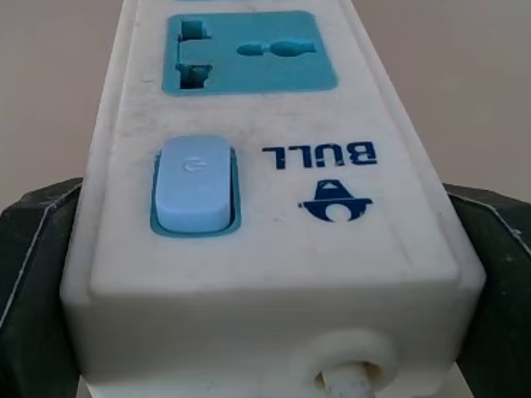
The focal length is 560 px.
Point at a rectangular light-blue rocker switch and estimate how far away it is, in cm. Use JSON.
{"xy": [194, 199], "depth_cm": 7.6}
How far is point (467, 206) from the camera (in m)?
0.079
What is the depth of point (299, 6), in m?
0.128
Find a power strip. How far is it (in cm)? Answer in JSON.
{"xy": [276, 248], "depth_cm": 7.4}
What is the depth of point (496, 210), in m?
0.074
